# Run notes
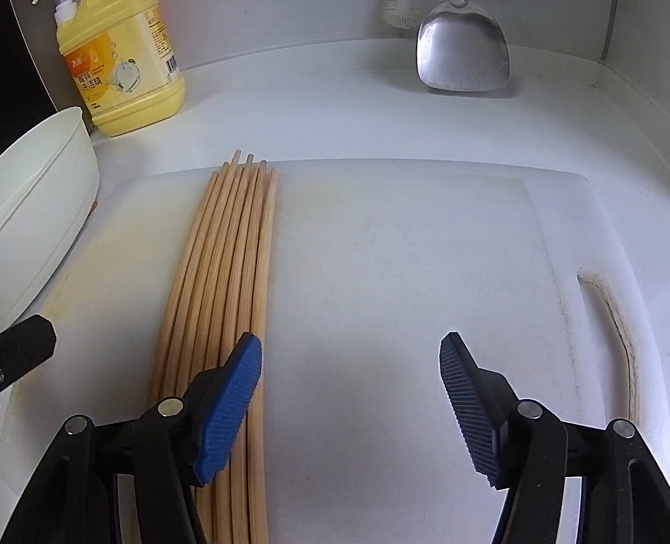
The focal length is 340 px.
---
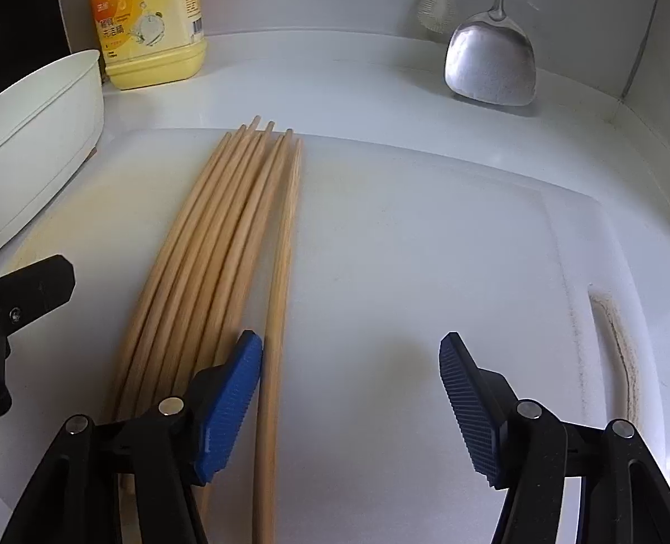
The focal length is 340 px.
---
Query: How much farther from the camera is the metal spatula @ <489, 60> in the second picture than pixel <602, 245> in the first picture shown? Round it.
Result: 0.10 m
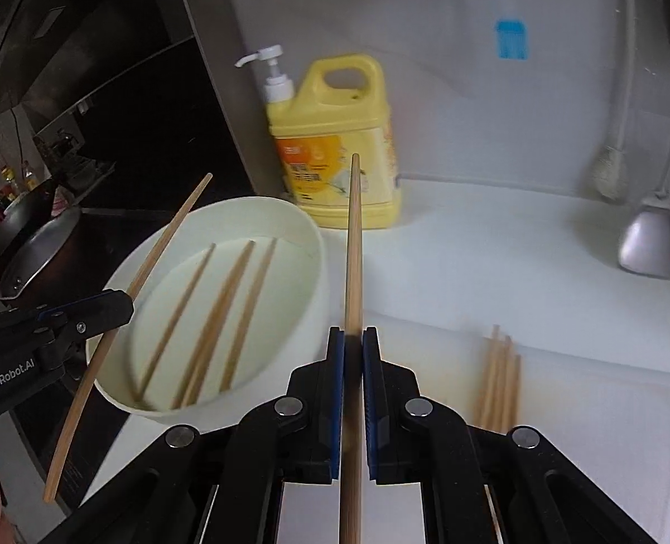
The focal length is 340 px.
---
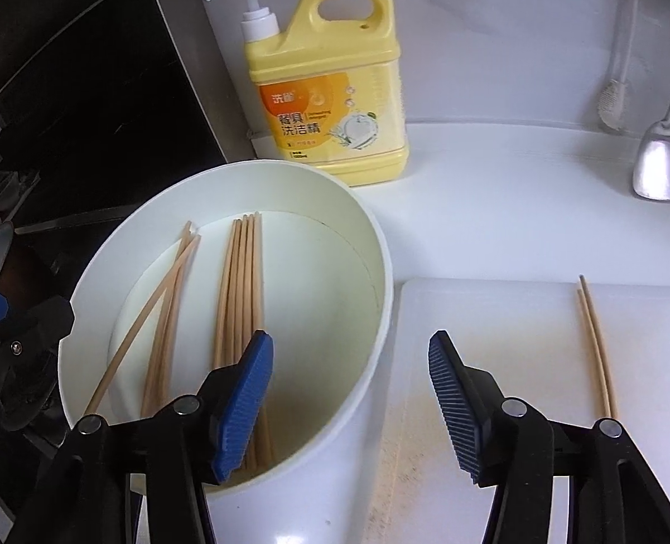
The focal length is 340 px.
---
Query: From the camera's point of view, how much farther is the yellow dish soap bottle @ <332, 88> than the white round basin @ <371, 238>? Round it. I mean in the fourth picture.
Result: 0.04 m
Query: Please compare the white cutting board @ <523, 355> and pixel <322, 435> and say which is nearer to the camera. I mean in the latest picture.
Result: pixel <322, 435>
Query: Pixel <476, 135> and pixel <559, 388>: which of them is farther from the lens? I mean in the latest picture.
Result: pixel <476, 135>
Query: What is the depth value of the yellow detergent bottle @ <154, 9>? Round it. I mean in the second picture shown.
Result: 0.25 m
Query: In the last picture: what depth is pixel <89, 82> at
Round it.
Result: 0.28 m
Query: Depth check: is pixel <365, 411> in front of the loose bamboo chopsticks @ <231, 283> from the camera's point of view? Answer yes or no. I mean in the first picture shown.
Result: yes
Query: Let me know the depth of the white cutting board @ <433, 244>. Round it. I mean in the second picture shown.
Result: 0.16 m
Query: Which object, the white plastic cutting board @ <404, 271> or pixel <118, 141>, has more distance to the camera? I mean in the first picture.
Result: pixel <118, 141>
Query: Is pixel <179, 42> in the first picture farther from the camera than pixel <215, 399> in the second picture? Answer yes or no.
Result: yes
